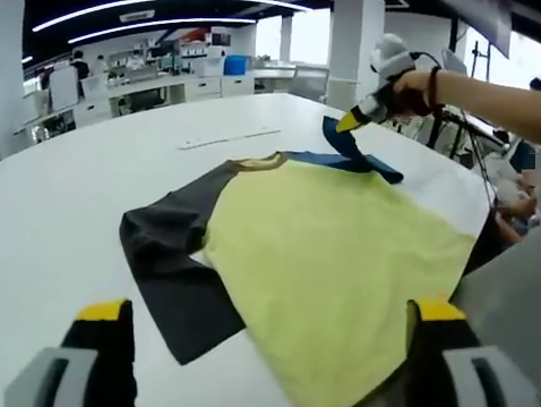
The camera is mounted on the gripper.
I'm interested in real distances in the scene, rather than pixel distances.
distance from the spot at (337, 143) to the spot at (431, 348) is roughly 15.7 inches
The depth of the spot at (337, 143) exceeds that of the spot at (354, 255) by 5.2 inches.
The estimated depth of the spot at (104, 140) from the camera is 25.0 inches.
